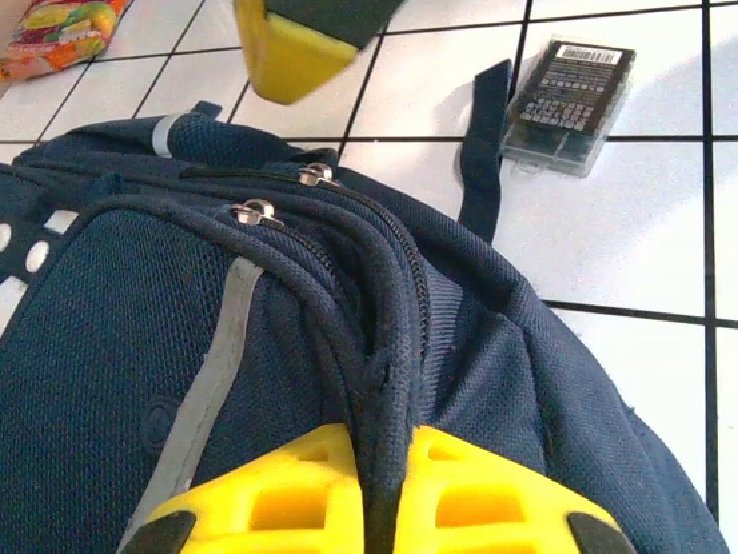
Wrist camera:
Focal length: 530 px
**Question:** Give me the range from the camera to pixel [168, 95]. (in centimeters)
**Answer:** ~42.4 centimeters

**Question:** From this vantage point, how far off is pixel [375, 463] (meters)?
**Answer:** ~0.077 meters

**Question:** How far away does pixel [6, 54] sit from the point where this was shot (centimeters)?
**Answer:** ~49.6 centimeters

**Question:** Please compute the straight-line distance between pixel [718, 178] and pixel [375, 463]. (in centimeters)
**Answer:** ~25.1 centimeters

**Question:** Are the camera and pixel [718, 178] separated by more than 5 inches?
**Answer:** yes

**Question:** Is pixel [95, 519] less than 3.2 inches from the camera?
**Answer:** no

